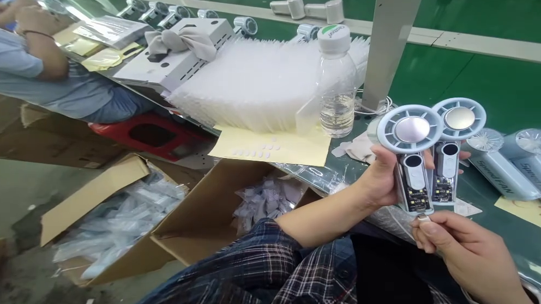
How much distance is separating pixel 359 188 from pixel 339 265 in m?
0.11

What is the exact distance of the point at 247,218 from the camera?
1.03m

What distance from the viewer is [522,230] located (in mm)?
150

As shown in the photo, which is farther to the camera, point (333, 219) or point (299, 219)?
point (299, 219)

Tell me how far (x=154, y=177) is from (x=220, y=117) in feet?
3.01

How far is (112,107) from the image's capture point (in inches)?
46.78

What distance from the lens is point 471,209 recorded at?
0.18m

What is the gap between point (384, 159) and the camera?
143 millimetres

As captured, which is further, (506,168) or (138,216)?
(138,216)

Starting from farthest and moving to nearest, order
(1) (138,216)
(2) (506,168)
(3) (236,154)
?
(1) (138,216), (3) (236,154), (2) (506,168)

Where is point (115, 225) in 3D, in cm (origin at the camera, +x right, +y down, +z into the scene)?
(-72.2, 48.3, 103.3)

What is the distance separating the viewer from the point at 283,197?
3.410 feet

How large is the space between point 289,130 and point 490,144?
0.36 metres

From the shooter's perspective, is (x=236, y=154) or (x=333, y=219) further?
(x=236, y=154)

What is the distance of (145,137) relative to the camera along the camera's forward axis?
1.50 meters

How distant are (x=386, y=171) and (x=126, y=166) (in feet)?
4.43

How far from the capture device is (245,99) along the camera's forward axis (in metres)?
0.32

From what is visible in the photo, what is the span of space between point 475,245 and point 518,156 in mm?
214

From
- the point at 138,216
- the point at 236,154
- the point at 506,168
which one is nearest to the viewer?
the point at 506,168

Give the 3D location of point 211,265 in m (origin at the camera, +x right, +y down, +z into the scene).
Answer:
(-0.054, 0.143, 0.173)

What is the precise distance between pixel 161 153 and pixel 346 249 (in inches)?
71.38

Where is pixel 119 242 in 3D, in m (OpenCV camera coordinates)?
(-0.729, 0.608, 1.053)

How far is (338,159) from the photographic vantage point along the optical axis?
0.32 m
